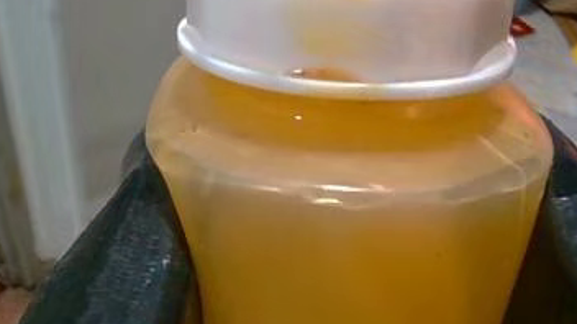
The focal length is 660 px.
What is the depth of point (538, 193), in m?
0.067
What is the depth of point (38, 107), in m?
0.533
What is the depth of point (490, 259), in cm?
6.5
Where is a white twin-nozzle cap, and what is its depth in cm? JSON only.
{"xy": [313, 7], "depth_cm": 5.8}
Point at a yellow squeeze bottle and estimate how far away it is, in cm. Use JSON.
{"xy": [346, 148], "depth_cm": 6.1}
